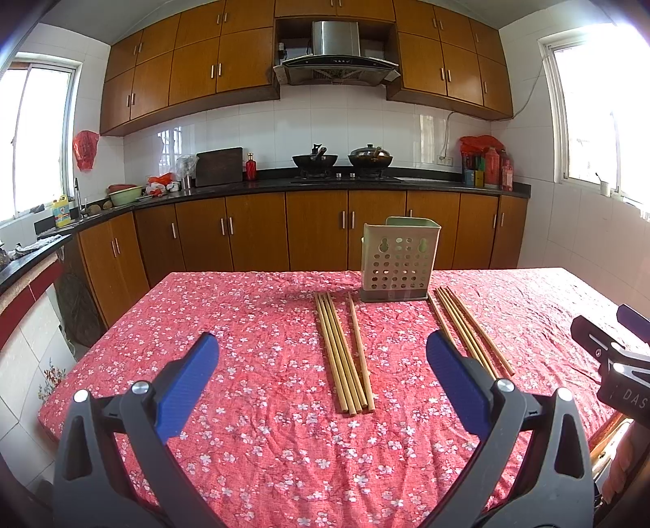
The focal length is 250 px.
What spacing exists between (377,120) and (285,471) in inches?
88.23

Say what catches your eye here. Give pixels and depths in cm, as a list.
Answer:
- table (121,345): 30.2 cm
- red floral tablecloth (264,446): 19.3 cm
- perforated utensil holder (396,260): 42.4 cm

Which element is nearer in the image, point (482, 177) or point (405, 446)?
point (405, 446)

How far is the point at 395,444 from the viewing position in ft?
0.633

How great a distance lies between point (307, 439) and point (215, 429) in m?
0.099

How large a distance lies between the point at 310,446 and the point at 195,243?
1.640m

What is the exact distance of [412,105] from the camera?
1780 mm

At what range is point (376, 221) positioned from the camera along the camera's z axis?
157.8 centimetres

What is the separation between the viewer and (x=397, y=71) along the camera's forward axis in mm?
1401

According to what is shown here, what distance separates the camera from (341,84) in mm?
1694

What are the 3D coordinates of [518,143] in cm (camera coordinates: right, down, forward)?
(172.5, -107.4, 150.6)

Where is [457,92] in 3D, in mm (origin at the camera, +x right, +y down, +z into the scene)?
(1056, -1367, 1410)

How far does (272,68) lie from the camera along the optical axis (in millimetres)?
1322

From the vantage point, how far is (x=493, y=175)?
1.652 meters

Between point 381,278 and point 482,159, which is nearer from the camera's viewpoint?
point 381,278

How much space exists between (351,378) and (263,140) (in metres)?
2.033

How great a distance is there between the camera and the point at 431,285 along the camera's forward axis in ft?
1.680

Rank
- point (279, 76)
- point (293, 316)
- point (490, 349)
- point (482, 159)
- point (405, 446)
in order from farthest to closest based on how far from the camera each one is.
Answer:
point (482, 159) > point (279, 76) > point (293, 316) > point (490, 349) > point (405, 446)
